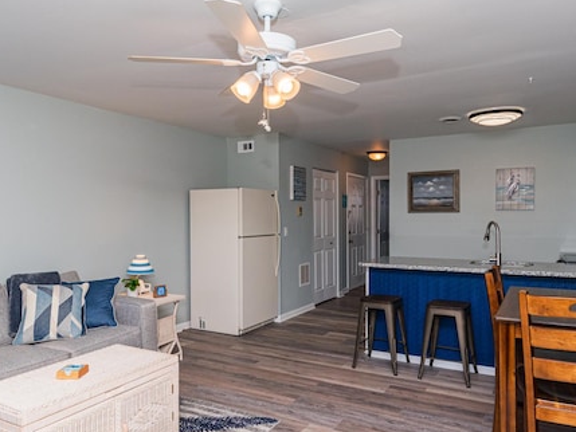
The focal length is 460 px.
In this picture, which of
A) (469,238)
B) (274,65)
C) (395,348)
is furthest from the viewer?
(469,238)

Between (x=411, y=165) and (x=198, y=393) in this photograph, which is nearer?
(x=198, y=393)

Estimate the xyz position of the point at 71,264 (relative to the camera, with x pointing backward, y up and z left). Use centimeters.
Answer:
(-411, -45, 195)

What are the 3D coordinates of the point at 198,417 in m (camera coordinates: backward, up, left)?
(-3.01, -1.35, 0.60)

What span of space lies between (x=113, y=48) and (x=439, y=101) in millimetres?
2779

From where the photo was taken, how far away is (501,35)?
2777 mm

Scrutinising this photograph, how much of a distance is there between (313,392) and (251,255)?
6.96ft

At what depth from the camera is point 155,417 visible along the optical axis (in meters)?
2.53

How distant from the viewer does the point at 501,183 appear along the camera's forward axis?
18.7ft

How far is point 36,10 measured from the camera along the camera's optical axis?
237 centimetres

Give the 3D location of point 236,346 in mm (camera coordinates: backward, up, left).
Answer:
(-4707, -1356, 529)

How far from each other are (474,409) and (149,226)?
11.6 feet

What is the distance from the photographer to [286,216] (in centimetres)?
606

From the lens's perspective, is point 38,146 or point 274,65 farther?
point 38,146

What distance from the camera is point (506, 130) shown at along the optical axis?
5.70 metres

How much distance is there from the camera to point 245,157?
6090mm

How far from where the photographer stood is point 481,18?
2.53m

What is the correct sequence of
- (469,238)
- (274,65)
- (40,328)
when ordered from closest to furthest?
(274,65), (40,328), (469,238)

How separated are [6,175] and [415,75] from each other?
3.24m

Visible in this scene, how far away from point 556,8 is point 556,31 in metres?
0.34

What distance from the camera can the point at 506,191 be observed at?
569 centimetres

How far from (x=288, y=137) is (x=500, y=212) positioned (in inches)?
109

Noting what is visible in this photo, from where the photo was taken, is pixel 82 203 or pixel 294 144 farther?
pixel 294 144
